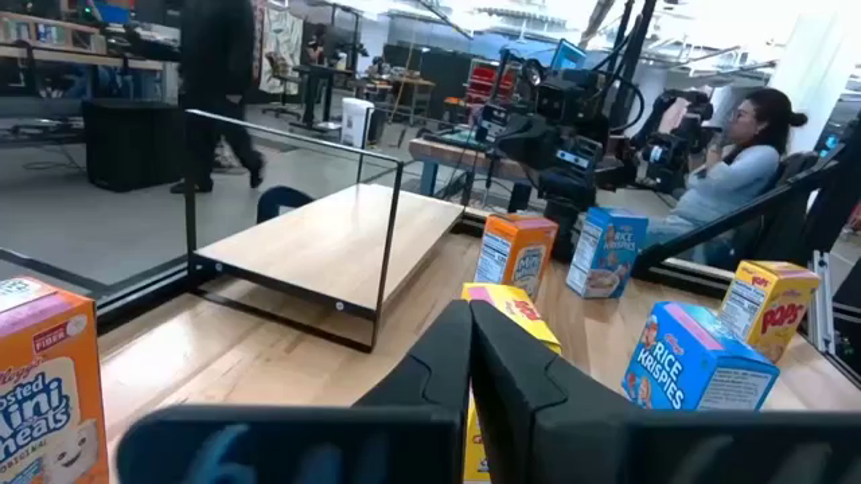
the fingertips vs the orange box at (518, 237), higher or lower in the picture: Lower.
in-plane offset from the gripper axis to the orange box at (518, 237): Right: 8 cm; down: 9 cm.
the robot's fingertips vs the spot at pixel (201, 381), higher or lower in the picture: Higher.
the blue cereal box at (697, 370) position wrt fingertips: Right: 15 cm; down: 11 cm; forward: 13 cm.
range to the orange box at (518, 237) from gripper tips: 35 cm.
